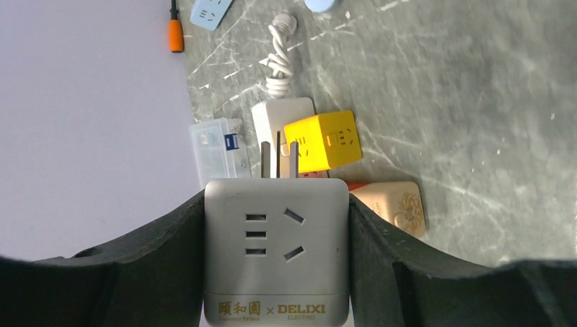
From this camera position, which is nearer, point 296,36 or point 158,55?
point 296,36

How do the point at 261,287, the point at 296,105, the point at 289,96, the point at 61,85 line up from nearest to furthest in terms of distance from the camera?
the point at 261,287
the point at 296,105
the point at 289,96
the point at 61,85

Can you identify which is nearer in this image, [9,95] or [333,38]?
[333,38]

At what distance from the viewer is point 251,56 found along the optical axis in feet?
1.616

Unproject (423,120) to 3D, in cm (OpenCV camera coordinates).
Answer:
(13.1, -4.2, 30.0)

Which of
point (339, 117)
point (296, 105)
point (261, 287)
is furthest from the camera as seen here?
point (296, 105)

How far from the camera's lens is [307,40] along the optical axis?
0.395m

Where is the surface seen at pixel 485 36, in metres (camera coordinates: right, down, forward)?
(0.160, -0.103, 0.247)

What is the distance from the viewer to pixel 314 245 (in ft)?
0.386

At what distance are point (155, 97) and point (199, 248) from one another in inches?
23.78

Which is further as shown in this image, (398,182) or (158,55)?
(158,55)

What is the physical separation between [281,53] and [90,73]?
410 millimetres

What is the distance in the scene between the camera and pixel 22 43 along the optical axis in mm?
510

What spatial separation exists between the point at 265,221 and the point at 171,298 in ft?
0.134

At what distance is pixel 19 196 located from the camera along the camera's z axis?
50.7cm

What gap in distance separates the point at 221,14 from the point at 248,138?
21.0 centimetres

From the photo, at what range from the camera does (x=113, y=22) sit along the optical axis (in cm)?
59.6

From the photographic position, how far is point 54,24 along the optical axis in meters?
0.537

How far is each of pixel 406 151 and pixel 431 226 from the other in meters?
0.079

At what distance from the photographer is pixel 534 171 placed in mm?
239

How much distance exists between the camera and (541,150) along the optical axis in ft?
0.763

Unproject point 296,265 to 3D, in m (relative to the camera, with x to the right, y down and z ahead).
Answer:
(0.003, 0.038, 0.117)

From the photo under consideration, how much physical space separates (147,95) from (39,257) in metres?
0.340
